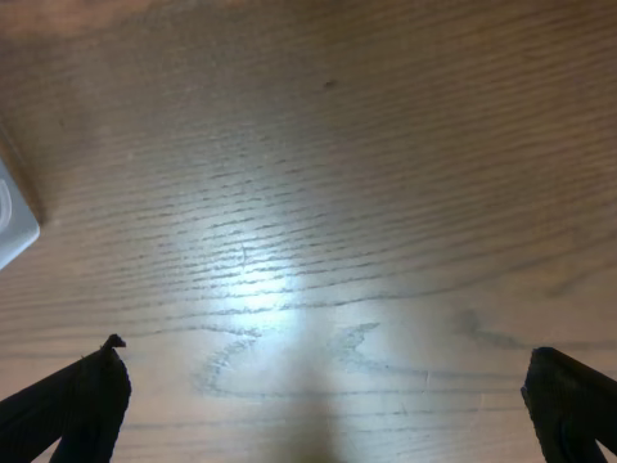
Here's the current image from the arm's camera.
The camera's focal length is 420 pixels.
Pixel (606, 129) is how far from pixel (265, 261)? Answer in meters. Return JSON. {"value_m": 0.186}
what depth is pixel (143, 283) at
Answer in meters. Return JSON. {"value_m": 0.247}
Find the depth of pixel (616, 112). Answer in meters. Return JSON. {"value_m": 0.192}
